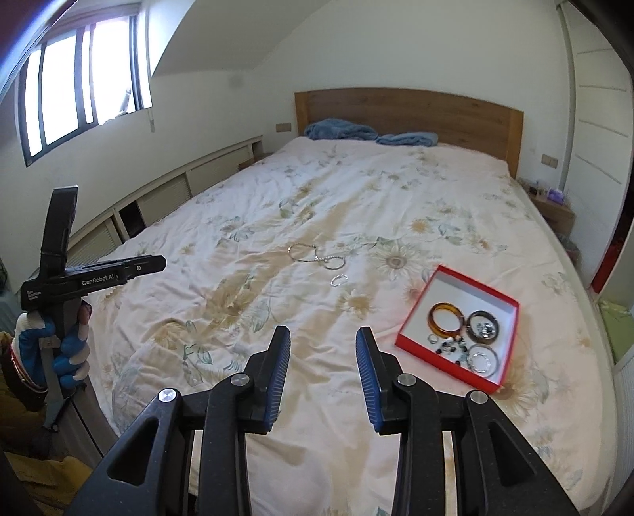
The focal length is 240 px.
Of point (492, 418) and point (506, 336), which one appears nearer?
point (492, 418)

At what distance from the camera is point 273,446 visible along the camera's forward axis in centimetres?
26.7

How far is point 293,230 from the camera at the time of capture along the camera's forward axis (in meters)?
0.720

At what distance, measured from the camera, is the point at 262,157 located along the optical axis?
214.9 cm

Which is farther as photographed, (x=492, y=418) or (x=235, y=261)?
(x=235, y=261)

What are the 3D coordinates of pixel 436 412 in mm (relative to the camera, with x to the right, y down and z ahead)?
(35, 44, 61)

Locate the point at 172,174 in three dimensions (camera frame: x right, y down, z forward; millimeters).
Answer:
(-1080, -689, 1422)

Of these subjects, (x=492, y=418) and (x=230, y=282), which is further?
(x=230, y=282)

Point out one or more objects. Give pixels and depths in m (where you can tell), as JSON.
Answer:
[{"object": "dark bangle", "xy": [482, 326]}, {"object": "thin chain", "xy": [303, 253]}, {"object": "red box", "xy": [511, 337], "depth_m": 0.338}, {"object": "amber bangle", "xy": [446, 318]}, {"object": "small bracelet", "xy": [338, 280]}, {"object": "silver bracelet", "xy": [482, 360]}]

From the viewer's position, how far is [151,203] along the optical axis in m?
1.355

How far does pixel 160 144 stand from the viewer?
48.04 inches

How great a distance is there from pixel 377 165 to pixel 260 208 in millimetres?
662

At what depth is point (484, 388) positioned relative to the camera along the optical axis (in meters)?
0.295

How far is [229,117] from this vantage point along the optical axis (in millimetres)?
1696

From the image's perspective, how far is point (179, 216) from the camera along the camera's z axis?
36.31 inches

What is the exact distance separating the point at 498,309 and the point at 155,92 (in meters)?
2.042

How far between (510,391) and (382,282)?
349mm

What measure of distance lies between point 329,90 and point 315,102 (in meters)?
0.165
